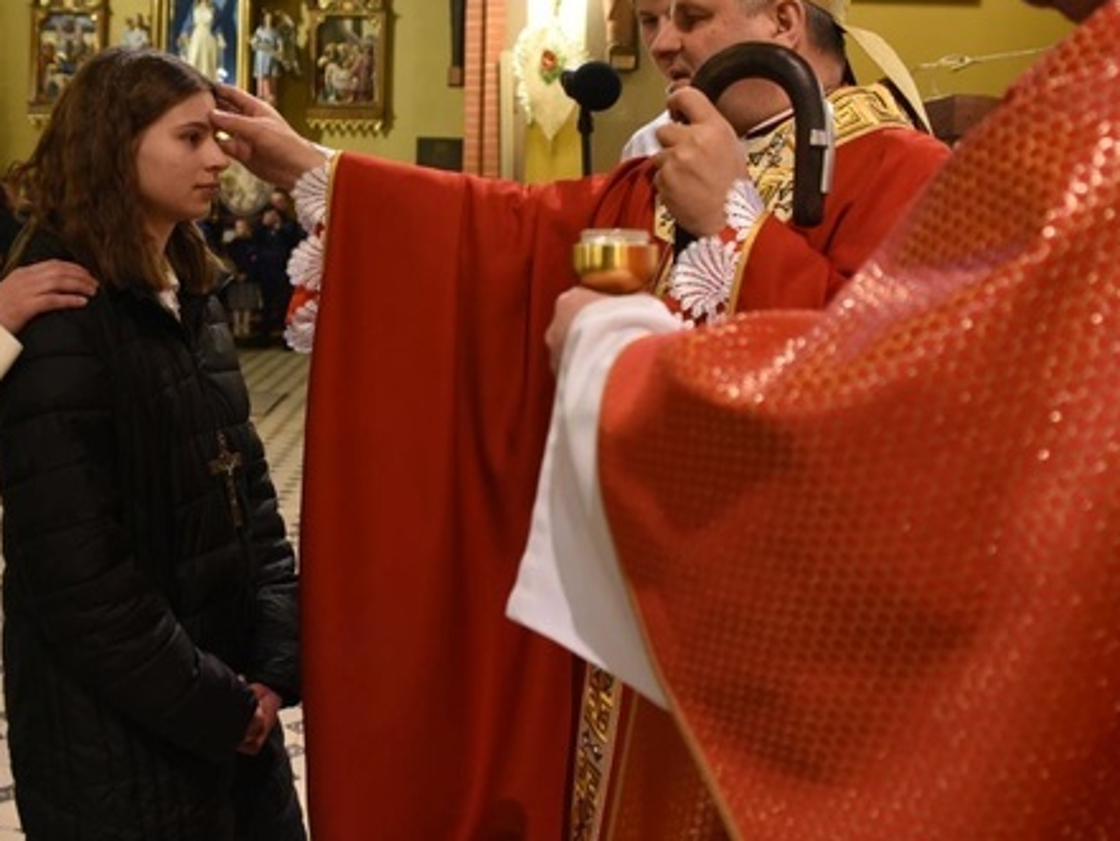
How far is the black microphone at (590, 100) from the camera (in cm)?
221.8
